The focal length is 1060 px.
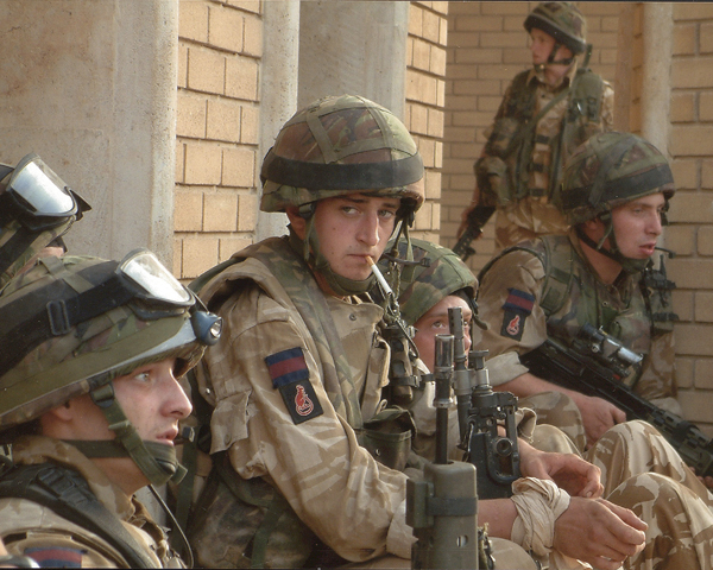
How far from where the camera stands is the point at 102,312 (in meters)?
2.01

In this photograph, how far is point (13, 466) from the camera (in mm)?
1993

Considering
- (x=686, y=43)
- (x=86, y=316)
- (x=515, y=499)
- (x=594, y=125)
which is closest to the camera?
(x=86, y=316)

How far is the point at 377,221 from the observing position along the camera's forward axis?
294 cm

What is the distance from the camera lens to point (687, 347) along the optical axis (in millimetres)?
5629

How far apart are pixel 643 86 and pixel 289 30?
8.32ft

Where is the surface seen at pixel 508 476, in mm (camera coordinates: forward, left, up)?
(2910, -414, -525)

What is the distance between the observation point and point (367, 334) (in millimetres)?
2945

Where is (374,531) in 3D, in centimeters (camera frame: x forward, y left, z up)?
(254, -4, -59)

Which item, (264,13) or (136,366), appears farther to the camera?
(264,13)

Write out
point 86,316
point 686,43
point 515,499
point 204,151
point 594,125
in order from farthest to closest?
point 594,125, point 686,43, point 204,151, point 515,499, point 86,316

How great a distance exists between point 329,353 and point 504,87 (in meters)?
8.25

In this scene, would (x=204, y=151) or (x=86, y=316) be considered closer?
(x=86, y=316)

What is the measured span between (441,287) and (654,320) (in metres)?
1.74

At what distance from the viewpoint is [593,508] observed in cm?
266

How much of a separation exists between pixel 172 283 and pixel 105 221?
114cm

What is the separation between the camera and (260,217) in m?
4.07

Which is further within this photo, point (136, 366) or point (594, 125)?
point (594, 125)

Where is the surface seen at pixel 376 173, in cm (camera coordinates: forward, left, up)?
(286, -5, 30)

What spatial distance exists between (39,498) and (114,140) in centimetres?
155

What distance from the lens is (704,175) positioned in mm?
5672

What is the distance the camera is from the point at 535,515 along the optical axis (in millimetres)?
2693

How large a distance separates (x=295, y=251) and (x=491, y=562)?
3.46ft
